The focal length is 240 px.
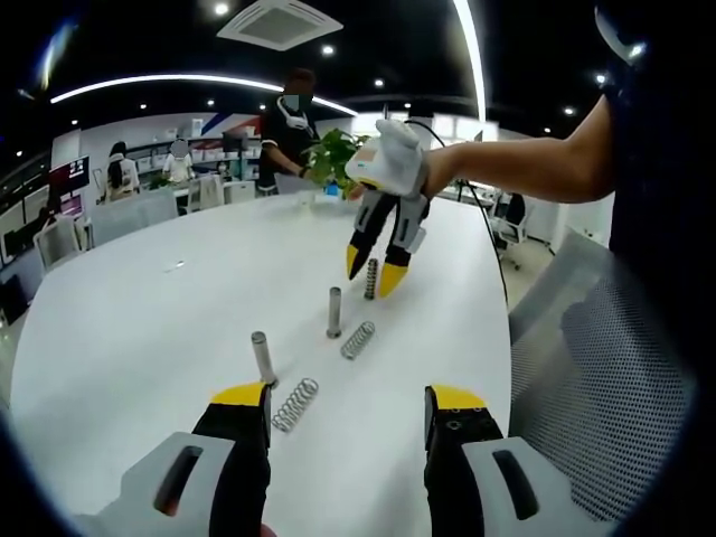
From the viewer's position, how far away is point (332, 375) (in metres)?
0.21

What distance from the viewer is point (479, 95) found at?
2902mm

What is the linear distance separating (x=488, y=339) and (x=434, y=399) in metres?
0.21

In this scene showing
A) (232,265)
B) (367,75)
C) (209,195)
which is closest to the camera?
(232,265)

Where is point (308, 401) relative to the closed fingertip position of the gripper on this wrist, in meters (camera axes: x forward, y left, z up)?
(0.063, 0.043, -0.046)

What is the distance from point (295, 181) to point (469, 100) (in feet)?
14.06

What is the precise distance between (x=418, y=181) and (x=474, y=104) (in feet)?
16.49

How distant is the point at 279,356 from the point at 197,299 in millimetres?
179

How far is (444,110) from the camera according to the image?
3814mm

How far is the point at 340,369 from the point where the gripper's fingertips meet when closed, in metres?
0.10

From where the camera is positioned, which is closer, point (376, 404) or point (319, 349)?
point (376, 404)

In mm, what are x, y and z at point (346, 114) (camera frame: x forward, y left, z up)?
(4740, 205, 3893)

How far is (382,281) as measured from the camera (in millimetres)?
291

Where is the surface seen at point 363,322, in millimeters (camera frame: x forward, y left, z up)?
(285, -10, -56)

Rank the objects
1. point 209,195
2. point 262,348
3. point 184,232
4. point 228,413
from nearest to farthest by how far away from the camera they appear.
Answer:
point 228,413 < point 262,348 < point 184,232 < point 209,195

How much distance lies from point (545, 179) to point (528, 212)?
11.195 feet

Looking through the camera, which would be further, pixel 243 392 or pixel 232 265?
pixel 232 265

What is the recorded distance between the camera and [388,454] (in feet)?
0.45

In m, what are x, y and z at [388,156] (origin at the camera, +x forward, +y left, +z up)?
(0.205, -0.032, 0.116)

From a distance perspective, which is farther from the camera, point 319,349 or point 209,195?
point 209,195

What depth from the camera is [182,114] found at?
2.77 meters

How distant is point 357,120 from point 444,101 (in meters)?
2.13

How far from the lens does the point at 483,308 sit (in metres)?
0.33

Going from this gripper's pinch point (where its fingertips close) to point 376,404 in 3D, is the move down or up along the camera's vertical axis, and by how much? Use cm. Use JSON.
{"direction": "down", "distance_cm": 5.0}

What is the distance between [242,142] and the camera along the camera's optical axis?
2.98 meters

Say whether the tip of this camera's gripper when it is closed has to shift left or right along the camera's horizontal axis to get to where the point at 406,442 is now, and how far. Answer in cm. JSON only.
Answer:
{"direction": "right", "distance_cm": 3.6}

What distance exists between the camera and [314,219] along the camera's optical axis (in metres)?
0.76
